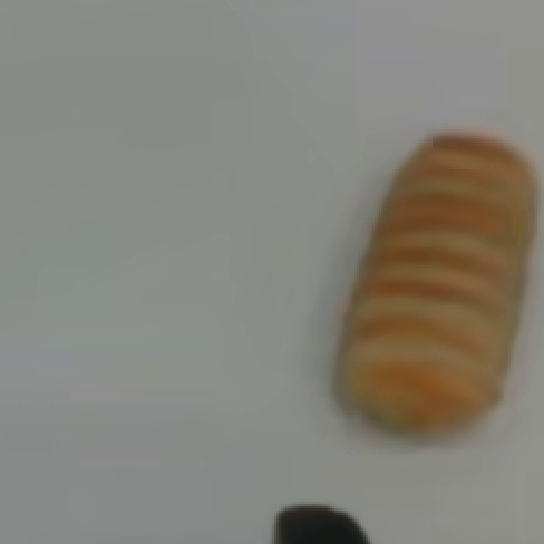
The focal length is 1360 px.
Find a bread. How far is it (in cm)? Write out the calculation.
Location: (435, 308)
Endpoints: (363, 265), (519, 302)
Size in the image = sqrt((519 - 363)^2 + (302 - 265)^2) = 160 px
True size ≈ 6.3 cm
Depth = focal length * true size / size in the image = 1360 * 6.3 / 160 = 53.5 cm
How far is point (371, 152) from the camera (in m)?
0.643
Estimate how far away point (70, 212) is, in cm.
62.8
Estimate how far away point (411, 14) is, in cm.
70.3
